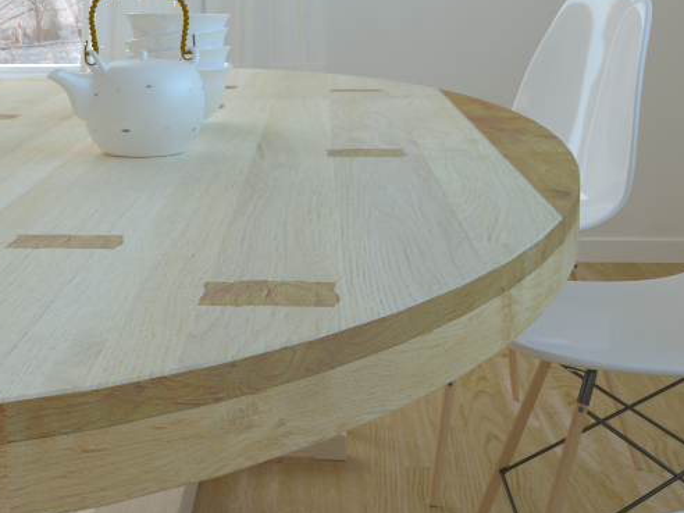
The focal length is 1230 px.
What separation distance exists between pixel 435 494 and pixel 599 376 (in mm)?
845

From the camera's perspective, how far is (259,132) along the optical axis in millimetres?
1638

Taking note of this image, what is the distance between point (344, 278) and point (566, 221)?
0.32m

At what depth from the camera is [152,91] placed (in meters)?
1.38

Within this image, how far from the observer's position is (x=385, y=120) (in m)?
1.77

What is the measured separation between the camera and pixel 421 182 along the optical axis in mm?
1262

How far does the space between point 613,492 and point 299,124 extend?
1022 mm

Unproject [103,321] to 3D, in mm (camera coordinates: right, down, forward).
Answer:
(-148, 41, 764)

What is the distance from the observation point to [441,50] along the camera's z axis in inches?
155

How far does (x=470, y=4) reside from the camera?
3893 mm

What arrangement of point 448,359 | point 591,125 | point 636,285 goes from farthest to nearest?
1. point 591,125
2. point 636,285
3. point 448,359

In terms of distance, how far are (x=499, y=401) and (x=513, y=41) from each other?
1.51 meters

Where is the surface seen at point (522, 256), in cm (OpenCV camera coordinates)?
(14, 0, 97)

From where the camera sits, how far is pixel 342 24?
390 cm

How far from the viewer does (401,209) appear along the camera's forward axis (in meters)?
1.12

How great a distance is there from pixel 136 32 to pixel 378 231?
2.56 ft

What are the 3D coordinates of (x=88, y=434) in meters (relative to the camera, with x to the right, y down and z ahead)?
(-0.13, 0.09, 0.65)

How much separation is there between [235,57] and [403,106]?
77.0 inches

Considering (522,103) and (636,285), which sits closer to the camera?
(636,285)

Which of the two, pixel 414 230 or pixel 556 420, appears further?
pixel 556 420

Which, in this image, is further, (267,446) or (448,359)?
(448,359)

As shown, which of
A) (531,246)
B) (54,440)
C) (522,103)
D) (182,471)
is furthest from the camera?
(522,103)

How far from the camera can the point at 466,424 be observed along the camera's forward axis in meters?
2.66
